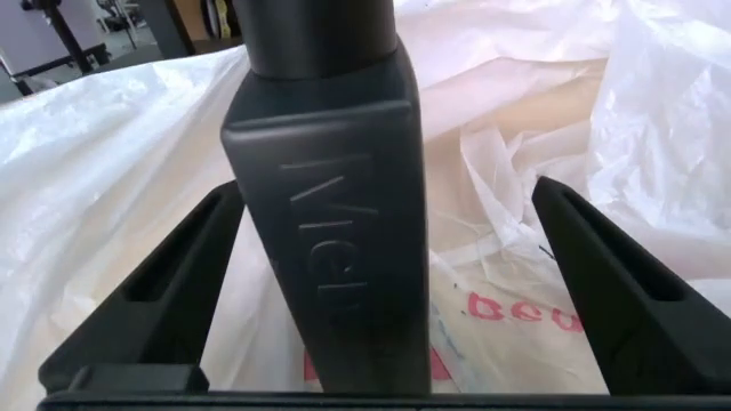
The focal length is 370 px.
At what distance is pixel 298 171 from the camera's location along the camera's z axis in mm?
64

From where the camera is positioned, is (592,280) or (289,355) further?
(289,355)

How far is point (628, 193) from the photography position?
0.464ft

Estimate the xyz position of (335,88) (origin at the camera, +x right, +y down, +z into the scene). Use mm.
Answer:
(-5, -20, 65)

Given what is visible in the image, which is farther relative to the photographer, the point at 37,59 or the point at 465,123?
the point at 37,59

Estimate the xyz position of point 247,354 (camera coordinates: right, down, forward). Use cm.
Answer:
(-4.5, 5.5, 14.0)

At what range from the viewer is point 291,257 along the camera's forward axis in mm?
76

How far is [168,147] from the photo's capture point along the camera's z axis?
125mm

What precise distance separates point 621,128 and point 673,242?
0.048 m

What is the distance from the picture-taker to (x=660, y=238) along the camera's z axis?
13.3 centimetres

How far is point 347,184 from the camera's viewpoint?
0.065 meters

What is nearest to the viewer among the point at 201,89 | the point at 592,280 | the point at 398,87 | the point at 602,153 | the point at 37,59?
the point at 398,87

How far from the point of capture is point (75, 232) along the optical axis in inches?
4.47

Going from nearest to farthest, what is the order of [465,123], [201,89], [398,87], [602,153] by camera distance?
[398,87], [201,89], [602,153], [465,123]

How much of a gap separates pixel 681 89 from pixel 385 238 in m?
0.145

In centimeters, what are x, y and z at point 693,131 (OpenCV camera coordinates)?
(11.9, -2.7, 13.7)

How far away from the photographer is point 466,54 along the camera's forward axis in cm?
19.3

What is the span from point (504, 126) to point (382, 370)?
165mm

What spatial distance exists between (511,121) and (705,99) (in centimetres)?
8.6

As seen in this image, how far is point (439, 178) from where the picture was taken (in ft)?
0.694

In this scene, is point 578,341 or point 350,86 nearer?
point 350,86

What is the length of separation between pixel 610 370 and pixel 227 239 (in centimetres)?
10.1
